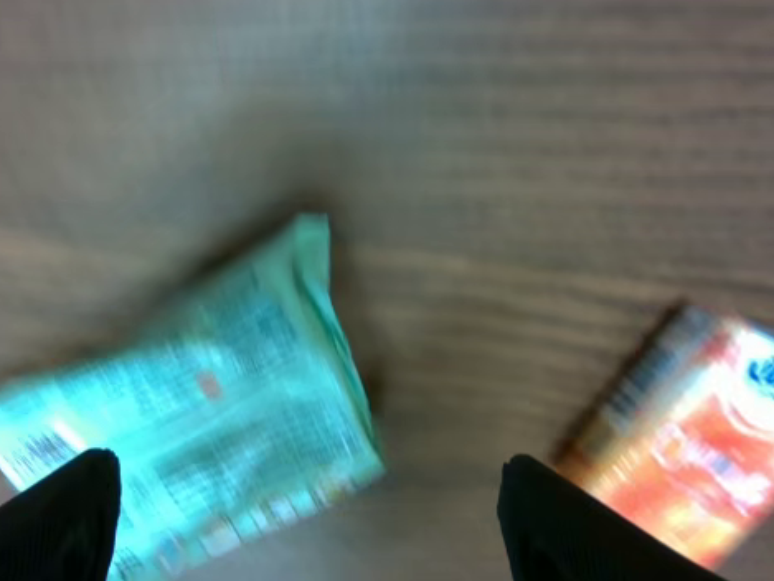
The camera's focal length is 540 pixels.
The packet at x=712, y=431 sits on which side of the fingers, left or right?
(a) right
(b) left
(a) right
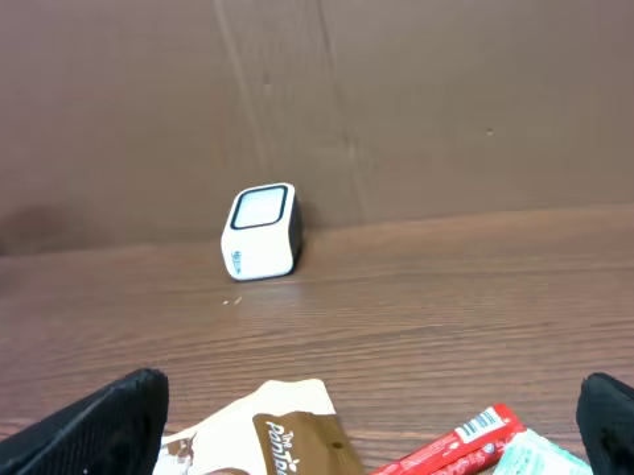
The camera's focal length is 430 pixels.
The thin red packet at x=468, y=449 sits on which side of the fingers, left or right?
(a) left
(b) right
(b) right
